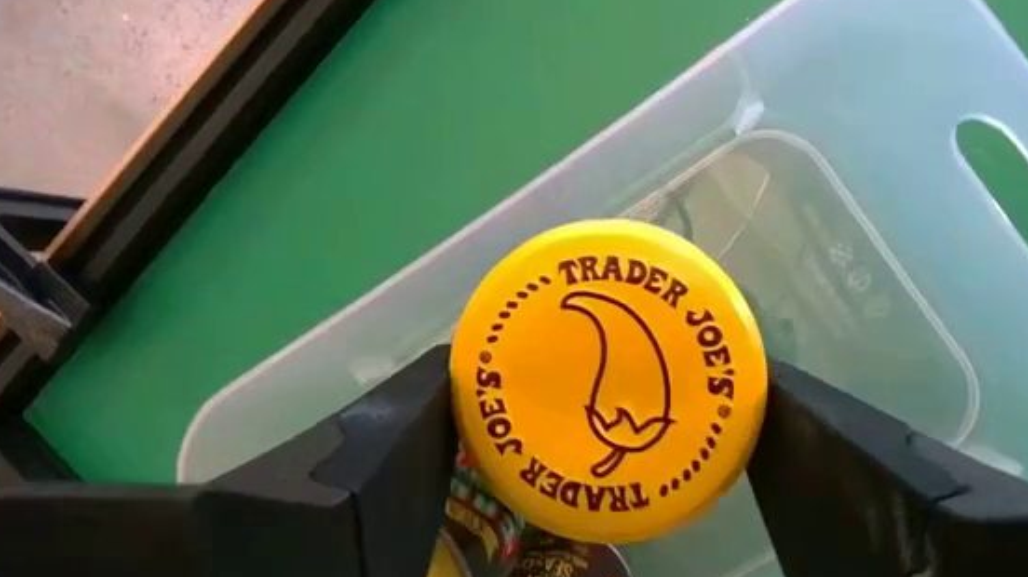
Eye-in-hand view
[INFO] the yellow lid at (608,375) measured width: 0.046 m.
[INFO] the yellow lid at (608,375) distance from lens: 0.089 m.
